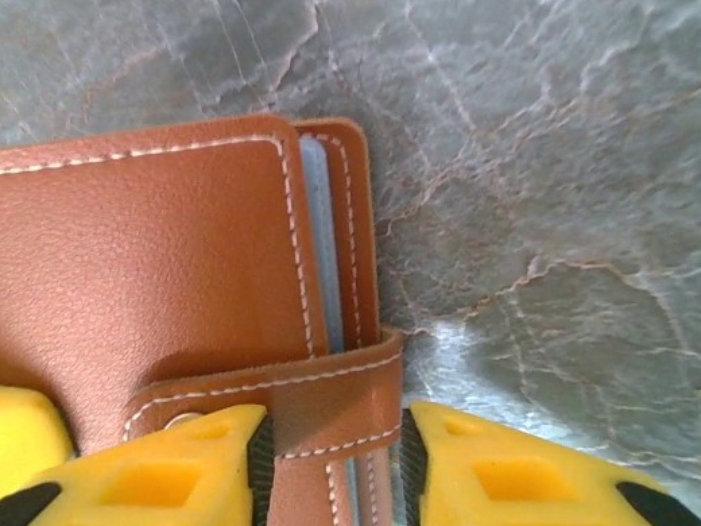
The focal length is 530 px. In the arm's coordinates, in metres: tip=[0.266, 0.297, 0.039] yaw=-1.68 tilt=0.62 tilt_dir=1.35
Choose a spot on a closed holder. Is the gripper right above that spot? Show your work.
Closed holder: at (100, 271)
Going straight down, the gripper lands at: (336, 424)
Error right in the image ≈ -0.031 m
Error up in the image ≈ 0.030 m
Image right, in the arm's axes = (cos(yaw), sin(yaw)) = (cos(-1.68), sin(-1.68)) = (-0.109, -0.994)
Image up, in the arm's axes = (-sin(yaw), cos(yaw)) = (0.994, -0.109)
Move = error right × image right + error up × image up = -0.031 × (-0.109, -0.994) + 0.030 × (0.994, -0.109) = (0.033, 0.028) m
New position = tip + move = (0.266, 0.297) + (0.033, 0.028) = (0.299, 0.325) m
Distance to move = √(0.033² + 0.028²) = 0.043 m
Lined up (within 0.02 m)? 0.043 ≥ 0.02, so no
